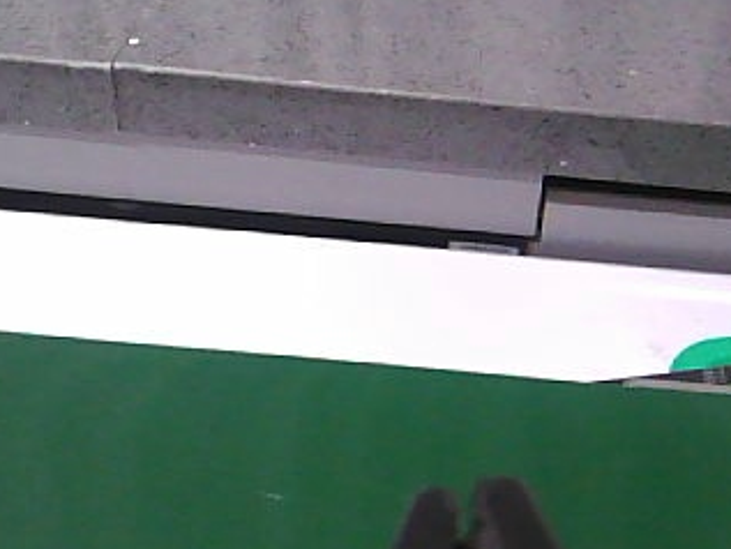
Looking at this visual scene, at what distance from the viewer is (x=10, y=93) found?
1.912 feet

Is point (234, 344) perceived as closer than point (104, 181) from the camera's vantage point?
Yes

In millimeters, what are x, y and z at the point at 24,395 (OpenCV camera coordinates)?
(-121, 43, 419)

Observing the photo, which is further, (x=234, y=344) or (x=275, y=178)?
(x=275, y=178)

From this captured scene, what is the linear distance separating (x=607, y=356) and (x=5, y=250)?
310 millimetres

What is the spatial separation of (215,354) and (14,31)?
0.821 ft

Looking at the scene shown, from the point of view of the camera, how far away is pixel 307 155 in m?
0.596

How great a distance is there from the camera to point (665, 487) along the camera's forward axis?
38.5 cm

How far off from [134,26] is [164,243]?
114 millimetres

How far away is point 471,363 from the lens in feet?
1.768

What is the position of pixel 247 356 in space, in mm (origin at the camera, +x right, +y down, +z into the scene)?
(-44, 31, 435)

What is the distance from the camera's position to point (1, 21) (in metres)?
0.603

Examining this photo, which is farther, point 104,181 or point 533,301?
point 104,181

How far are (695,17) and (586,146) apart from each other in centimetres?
14.7

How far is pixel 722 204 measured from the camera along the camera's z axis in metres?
0.592

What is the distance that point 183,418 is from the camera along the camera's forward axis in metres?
0.410

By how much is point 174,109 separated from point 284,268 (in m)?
0.097

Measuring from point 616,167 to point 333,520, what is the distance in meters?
0.271

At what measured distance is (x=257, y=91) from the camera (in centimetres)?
56.6

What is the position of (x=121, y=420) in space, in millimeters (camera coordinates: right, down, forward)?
(-85, 51, 408)

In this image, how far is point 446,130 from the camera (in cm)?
56.6
